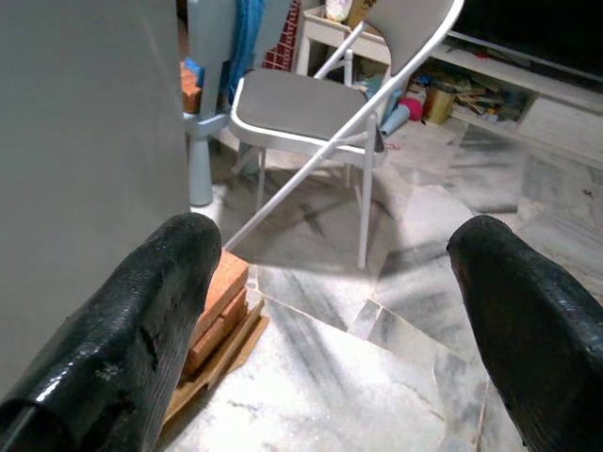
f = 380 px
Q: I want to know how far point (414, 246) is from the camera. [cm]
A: 121.6
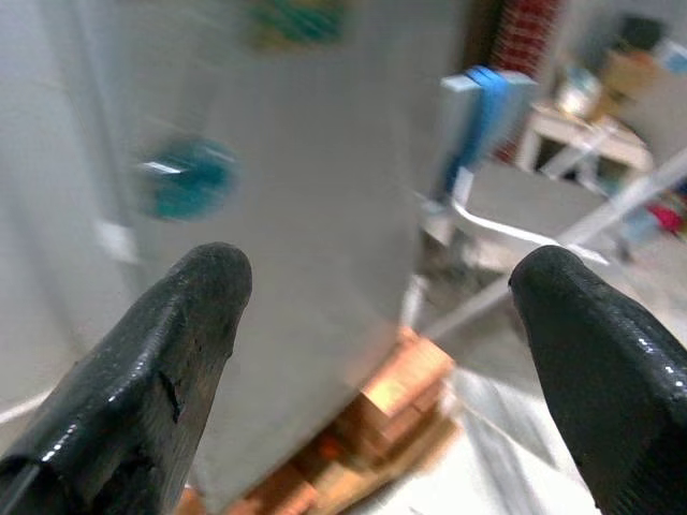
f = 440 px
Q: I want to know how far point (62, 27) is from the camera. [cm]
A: 25.8
